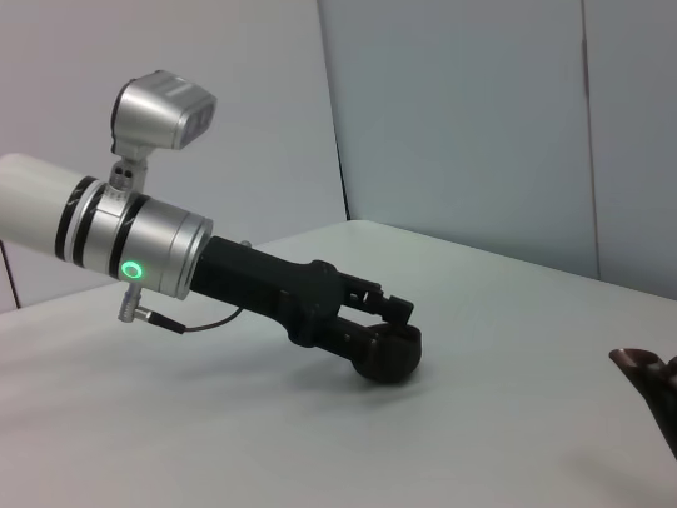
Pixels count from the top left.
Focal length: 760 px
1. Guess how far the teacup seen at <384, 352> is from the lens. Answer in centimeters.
49.2
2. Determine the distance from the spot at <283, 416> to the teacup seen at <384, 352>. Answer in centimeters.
7.7
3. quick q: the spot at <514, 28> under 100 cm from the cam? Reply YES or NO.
YES
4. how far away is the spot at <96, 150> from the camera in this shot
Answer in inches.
32.3
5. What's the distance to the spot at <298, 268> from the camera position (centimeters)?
50.0
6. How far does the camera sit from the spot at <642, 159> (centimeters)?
60.0
